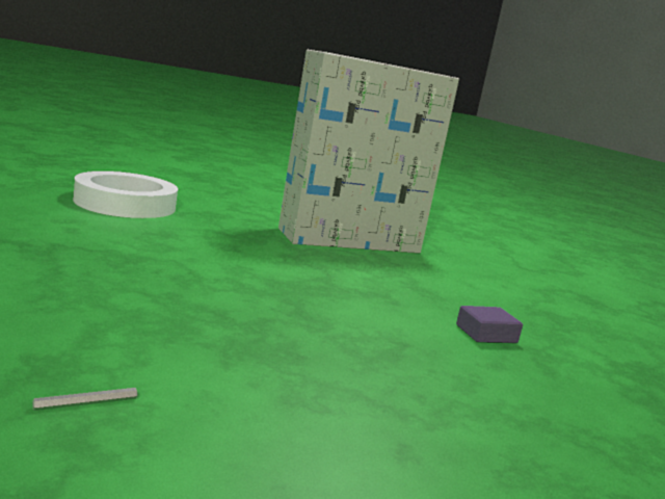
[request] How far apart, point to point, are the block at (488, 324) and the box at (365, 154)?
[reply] 25.3 cm
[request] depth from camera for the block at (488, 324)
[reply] 51.7 cm
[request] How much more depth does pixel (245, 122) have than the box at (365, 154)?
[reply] 103.0 cm
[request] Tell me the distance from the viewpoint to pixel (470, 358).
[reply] 48.8 cm
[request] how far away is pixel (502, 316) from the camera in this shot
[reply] 53.4 cm
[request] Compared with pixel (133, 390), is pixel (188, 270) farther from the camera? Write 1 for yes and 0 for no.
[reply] 1
